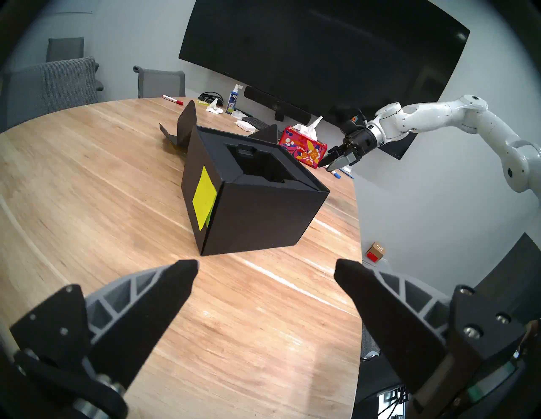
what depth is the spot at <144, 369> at Depth: 19.0 centimetres.
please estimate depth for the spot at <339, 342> Looks like 31.4 centimetres.
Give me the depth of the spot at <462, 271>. It's about 150.5 centimetres away.
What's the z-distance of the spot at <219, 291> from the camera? That's 31.0 centimetres.
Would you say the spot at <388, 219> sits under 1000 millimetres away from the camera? Nope
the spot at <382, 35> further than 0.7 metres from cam Yep
